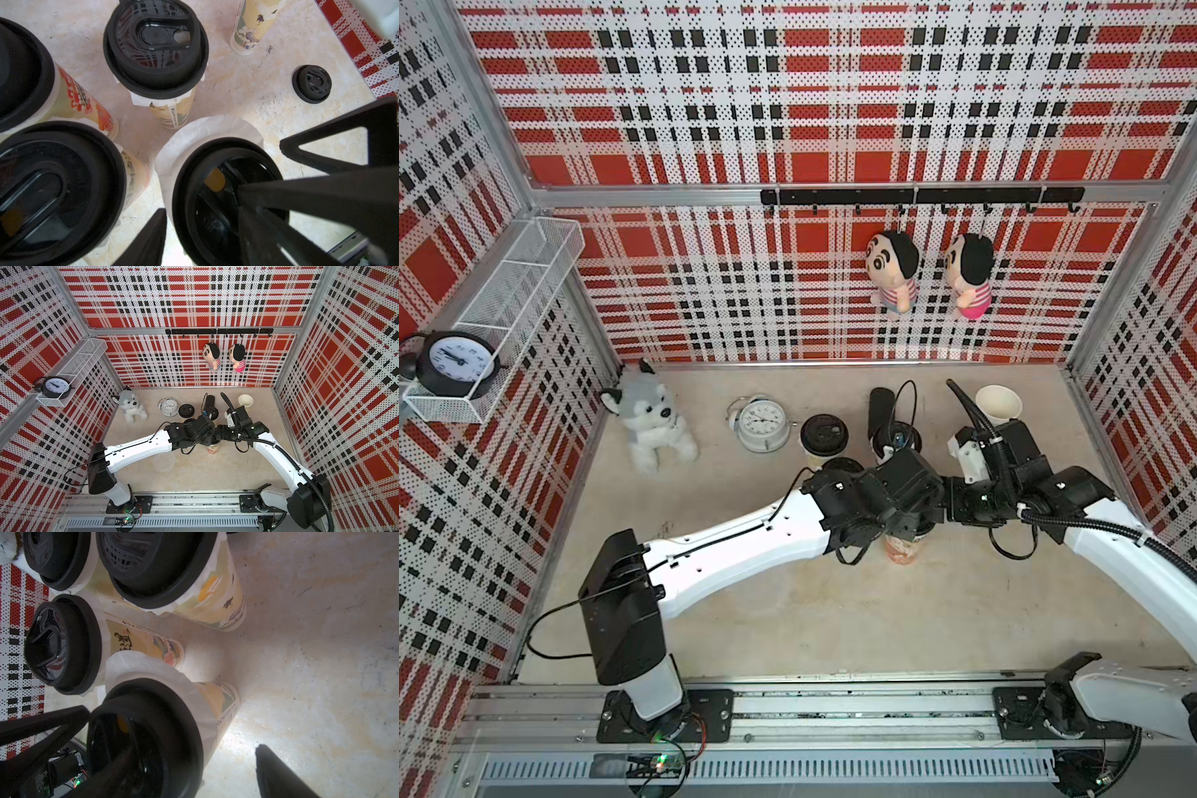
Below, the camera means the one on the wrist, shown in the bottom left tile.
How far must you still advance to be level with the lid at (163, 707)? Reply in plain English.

That'd be 1.0 cm.

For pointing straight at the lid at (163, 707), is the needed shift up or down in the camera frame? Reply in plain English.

Needs to go up.

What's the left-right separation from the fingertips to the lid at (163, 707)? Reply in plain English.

Roughly 1.9 cm left.

